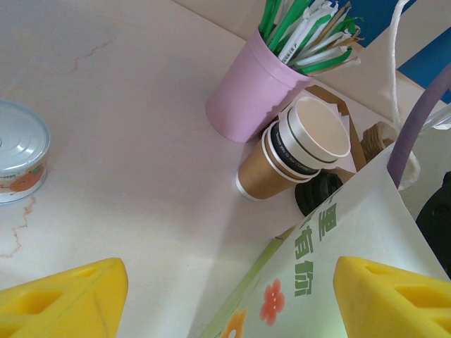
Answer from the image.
Need depth of the can from the camera.
Maybe 24.3 cm.
How wide does the hand have to open to take the pink cup?
Probably around 9.8 cm.
Which is nearer to us in this shot, the pink cup or the handle near <430, 98>?
The handle, I think.
